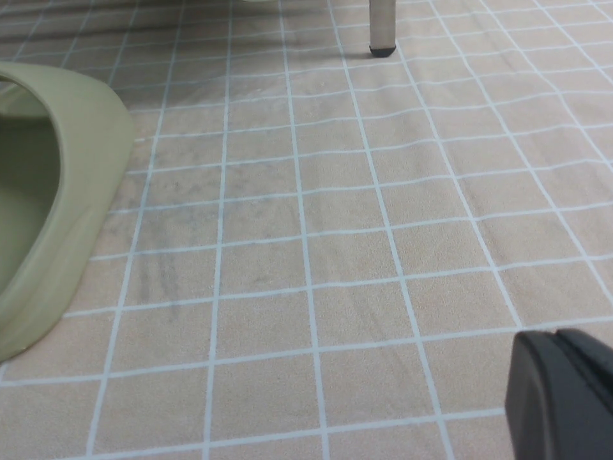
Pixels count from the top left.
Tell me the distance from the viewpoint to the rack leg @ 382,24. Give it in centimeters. 47.4
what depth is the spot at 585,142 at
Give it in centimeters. 38.2
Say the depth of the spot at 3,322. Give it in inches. 10.7
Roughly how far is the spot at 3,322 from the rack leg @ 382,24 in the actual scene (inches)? 14.0
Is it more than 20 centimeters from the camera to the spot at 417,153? yes
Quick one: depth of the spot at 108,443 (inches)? 9.8
